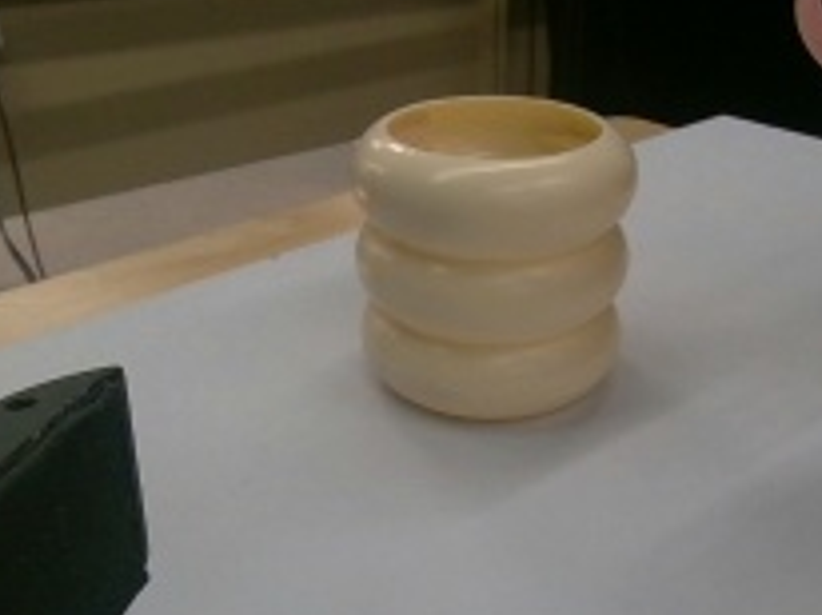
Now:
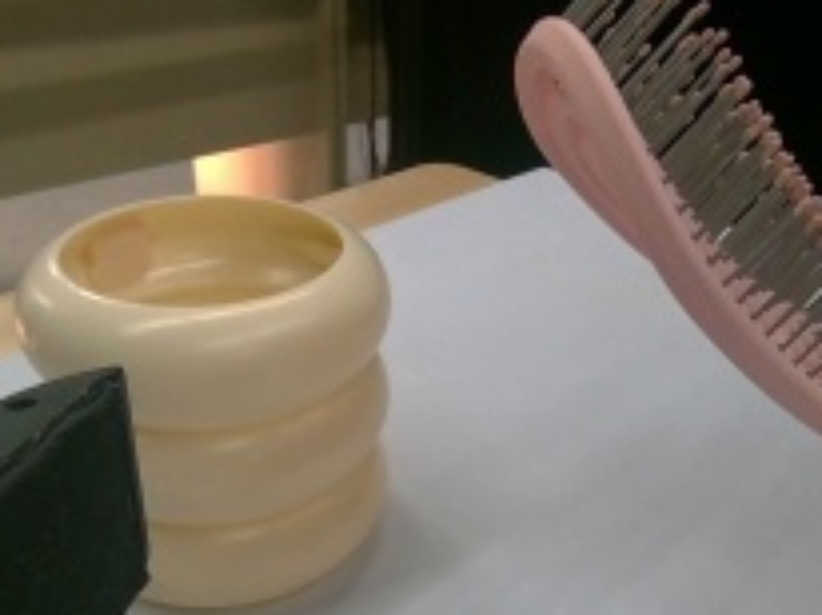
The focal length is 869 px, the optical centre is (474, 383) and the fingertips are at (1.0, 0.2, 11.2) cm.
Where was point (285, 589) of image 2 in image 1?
[541, 408]
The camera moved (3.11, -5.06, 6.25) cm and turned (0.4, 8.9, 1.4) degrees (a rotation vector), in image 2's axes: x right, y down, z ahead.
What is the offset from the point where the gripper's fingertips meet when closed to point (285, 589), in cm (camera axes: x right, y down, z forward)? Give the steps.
Same point in image 1: (541, 408)
Lens distortion: small
With the camera's turn undone = (541, 408) rotated by (-0.4, -8.9, -1.4) degrees = (406, 414)
Parallax in y = 414 − 589 = -175 px
Pixels from centre = 414 − 383 = 31 px
Depth = (focal length × move down − pixels from centre × move ahead) ÷ parallax = (869 × (-5.06) − 31 × 6.25) ÷ (-175) = (-4397.14 − 193.75) ÷ (-175) = -4590.89 ÷ (-175) = 26.2 cm
Right of the camera = (x − centre x) × depth ÷ focal length = (285 − 474) × 26.2 ÷ 869 = -5.7 cm
Down from the camera = (y − centre y) × depth ÷ focal length = (589 − 383) × 26.2 ÷ 869 = 6.2 cm
Offset = (right, down, depth) − fingertips = (-5.7, 6.2, 26.2) − (1.0, 0.2, 11.2) = (-6.7, 6.0, 15.0) cm
Between the fingers? no
